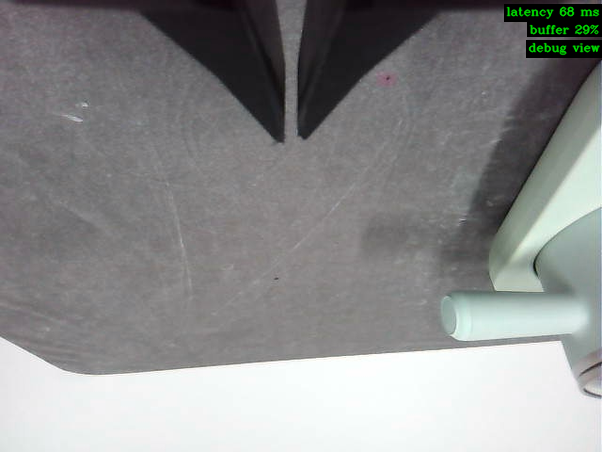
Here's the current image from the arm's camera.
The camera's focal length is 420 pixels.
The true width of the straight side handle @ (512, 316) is 3 cm.
